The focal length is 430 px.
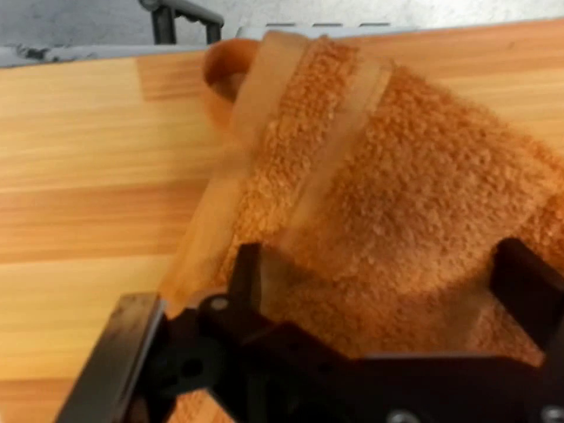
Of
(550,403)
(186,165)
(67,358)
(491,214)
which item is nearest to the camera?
(550,403)

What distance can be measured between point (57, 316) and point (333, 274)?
0.12m

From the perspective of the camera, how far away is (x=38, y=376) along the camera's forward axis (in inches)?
8.15

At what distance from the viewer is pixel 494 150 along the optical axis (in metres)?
0.14

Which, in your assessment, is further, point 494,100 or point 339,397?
point 494,100

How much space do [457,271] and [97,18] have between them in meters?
0.73

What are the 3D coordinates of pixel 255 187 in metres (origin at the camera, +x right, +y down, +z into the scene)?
(-0.009, -0.008, 0.145)

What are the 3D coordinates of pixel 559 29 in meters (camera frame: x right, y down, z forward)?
(0.092, -0.060, 0.137)

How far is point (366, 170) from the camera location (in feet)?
0.47

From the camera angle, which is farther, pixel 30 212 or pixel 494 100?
pixel 30 212

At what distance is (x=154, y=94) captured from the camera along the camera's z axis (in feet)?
0.51

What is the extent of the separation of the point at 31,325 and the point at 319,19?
0.61 metres

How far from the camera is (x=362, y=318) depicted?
15.0cm

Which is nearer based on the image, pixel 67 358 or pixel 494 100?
pixel 494 100

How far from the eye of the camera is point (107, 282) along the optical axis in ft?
0.61

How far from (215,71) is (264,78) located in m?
0.02

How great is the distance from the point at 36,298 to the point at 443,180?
172mm

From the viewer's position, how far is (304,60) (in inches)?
5.45

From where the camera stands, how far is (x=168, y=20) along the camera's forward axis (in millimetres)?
306

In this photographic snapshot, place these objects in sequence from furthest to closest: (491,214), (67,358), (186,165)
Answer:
1. (67,358)
2. (186,165)
3. (491,214)

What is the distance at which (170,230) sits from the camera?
17.4 centimetres

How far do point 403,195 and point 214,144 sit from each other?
0.07m

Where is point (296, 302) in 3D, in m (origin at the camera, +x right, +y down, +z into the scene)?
(0.005, 0.033, 0.154)
